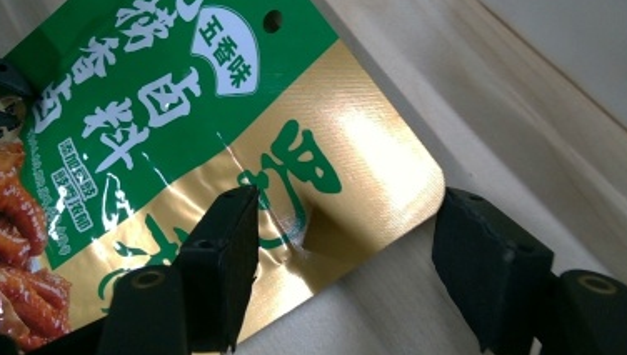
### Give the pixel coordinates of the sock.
I can't see the sock here.

### Any packet in view? Reply YES or NO.
YES

